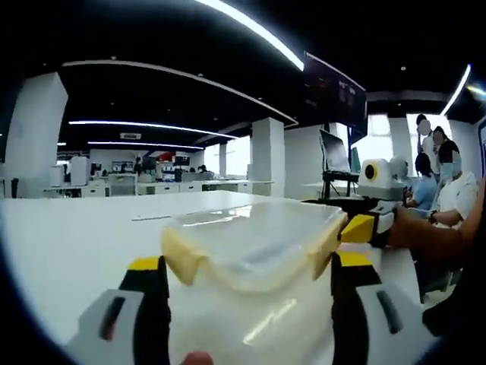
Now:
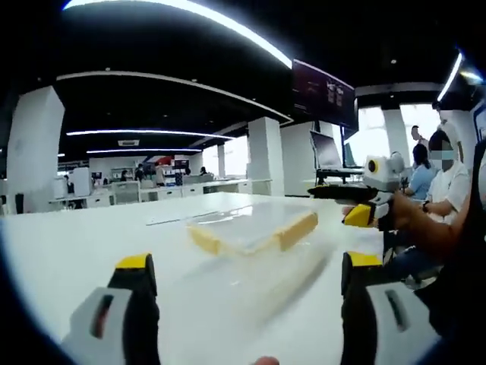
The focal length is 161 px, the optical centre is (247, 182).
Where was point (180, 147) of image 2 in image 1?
[182, 143]
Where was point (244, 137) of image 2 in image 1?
[247, 137]
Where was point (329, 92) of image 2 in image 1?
[341, 90]
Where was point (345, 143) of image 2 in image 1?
[352, 147]
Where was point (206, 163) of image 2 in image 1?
[207, 162]
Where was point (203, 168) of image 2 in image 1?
[203, 166]
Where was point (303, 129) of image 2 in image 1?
[307, 132]
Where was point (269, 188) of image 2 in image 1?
[269, 191]
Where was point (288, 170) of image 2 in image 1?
[289, 173]
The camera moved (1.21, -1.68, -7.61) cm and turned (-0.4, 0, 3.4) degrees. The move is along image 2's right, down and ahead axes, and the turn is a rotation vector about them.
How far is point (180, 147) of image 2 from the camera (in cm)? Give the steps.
Match in image 1: (182, 143)
Lens distortion: too large to triangulate
Depth ≈ 595.2 cm
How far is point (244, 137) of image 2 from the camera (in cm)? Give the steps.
Match in image 1: (247, 137)
Lens distortion: small
With the camera's turn undone = (247, 137) rotated by (0.4, 0, -3.4) degrees = (244, 136)
Shift in y = 136 - 137 = -1 px, too small to triangulate
Depth ≈ 557.4 cm
